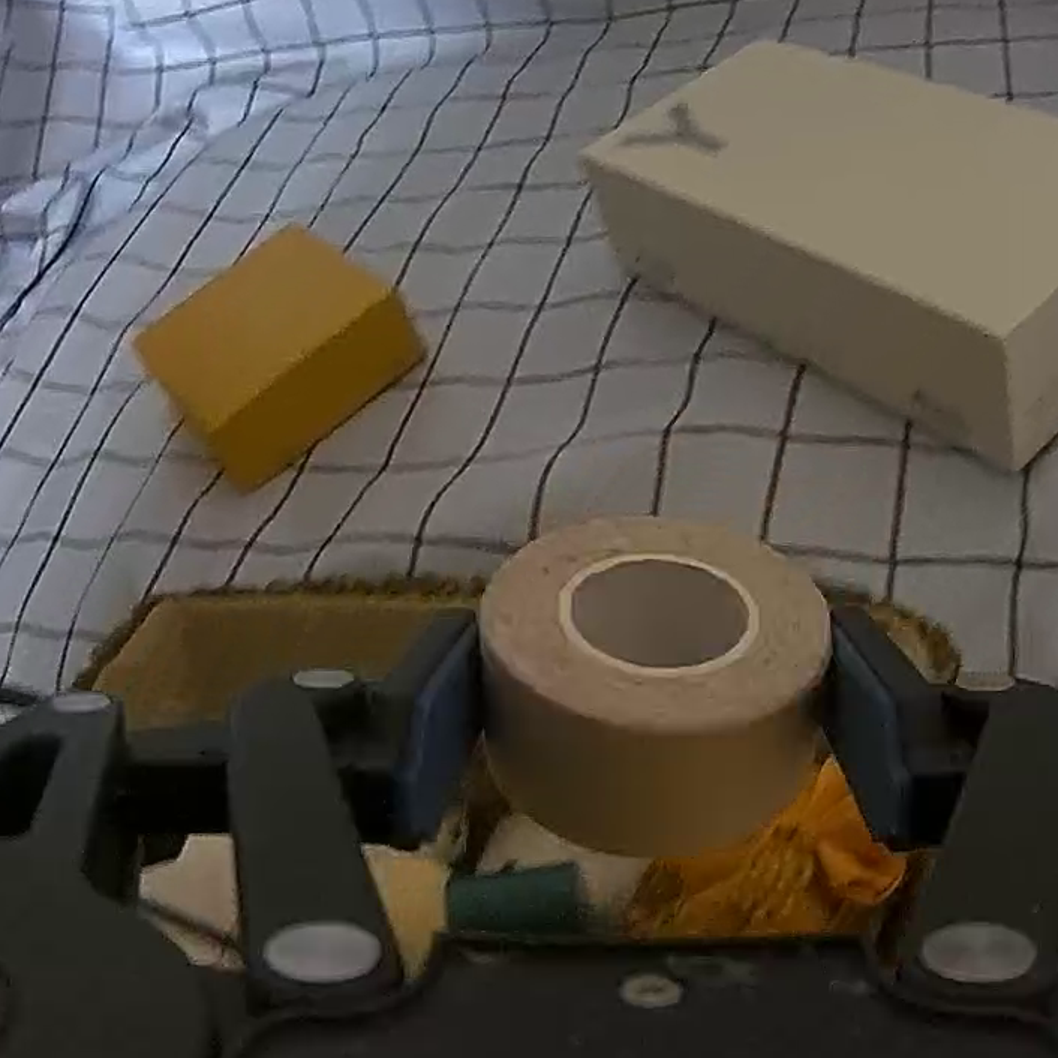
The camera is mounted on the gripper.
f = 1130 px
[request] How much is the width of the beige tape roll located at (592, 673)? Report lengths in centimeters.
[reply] Approximately 3.7 centimeters.
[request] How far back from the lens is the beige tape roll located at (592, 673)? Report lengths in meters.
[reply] The depth is 0.119 meters.
